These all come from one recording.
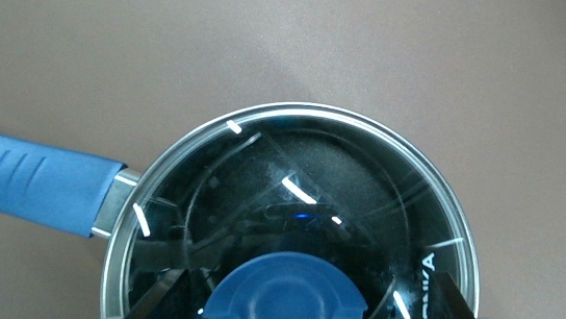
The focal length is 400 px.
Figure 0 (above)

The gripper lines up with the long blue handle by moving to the left.
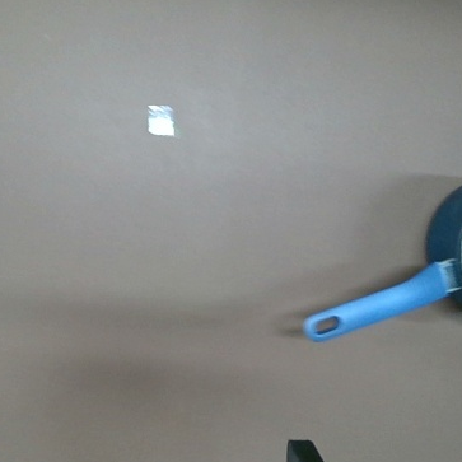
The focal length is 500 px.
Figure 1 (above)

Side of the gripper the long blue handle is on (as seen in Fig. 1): right
